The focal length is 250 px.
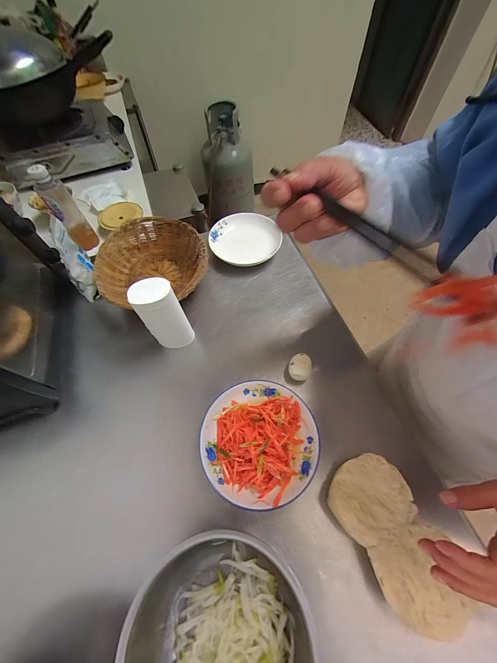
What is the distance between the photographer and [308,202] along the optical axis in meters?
0.190

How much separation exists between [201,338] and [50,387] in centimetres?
27.1

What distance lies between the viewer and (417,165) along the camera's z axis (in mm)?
272

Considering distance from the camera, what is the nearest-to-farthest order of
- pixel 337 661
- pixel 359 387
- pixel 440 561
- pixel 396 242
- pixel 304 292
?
pixel 396 242, pixel 440 561, pixel 337 661, pixel 304 292, pixel 359 387

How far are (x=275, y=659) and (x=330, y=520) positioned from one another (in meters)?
0.157

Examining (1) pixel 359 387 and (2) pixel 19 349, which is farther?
(1) pixel 359 387

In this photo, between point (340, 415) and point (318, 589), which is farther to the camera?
point (340, 415)

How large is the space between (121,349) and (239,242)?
1.257ft

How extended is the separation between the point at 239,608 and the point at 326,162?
514 millimetres

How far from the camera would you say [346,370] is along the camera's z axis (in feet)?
2.217

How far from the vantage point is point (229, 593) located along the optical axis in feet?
1.064

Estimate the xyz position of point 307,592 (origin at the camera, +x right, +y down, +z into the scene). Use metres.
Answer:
(0.078, 0.343, 0.325)

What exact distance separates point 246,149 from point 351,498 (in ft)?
6.244

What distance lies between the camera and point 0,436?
1.377 feet

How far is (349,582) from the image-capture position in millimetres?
333

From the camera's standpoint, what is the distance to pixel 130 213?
0.665 metres

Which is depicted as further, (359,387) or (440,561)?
(359,387)

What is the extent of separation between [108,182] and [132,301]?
0.617m

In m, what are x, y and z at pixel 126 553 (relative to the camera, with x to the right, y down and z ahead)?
(-0.176, 0.321, 0.358)

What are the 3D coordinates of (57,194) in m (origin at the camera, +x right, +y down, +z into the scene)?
(-0.400, -0.286, 0.517)

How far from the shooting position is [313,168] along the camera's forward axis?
0.204 meters

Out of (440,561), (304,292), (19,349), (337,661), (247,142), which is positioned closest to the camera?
(440,561)

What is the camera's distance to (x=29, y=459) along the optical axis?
40.8 centimetres
